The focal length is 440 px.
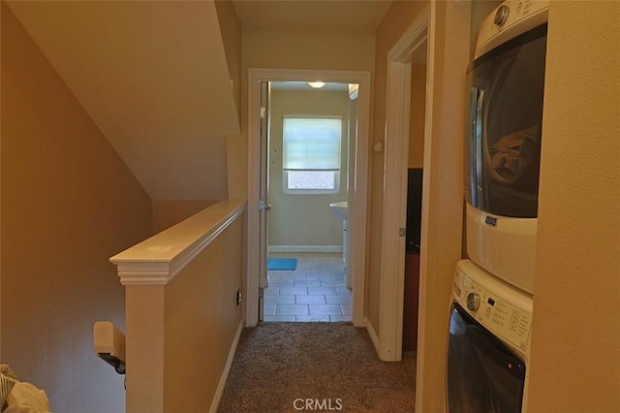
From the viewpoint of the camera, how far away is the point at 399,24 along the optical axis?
252 cm

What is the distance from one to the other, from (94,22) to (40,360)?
1.80 metres

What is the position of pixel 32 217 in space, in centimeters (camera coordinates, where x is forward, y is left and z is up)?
(233, 147, -6)

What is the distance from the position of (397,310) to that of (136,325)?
1867 mm

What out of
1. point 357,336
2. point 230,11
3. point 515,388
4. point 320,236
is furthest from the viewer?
point 320,236

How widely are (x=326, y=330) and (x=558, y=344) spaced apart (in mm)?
2650

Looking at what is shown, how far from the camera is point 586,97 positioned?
703 millimetres

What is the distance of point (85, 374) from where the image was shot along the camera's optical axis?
112 inches

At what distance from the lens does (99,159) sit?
3004mm

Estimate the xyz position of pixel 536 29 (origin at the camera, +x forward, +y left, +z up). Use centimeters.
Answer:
(108, -56, 43)

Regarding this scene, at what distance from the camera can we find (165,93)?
272 cm

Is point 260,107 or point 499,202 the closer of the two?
point 499,202

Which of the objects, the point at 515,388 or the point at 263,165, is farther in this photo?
the point at 263,165

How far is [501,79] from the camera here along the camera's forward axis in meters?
1.21

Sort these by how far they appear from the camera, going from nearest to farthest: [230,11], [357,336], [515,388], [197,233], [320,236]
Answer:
[515,388], [197,233], [230,11], [357,336], [320,236]

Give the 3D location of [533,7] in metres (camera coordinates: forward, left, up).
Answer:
(1.08, -0.54, 0.49)

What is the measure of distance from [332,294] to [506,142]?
10.8 feet

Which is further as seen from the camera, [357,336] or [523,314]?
[357,336]

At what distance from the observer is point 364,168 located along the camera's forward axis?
10.8 ft

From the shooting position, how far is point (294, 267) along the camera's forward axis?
5.38 metres

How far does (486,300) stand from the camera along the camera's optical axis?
1.25 meters

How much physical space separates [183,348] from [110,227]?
1.94 m

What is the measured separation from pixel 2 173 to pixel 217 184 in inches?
64.5
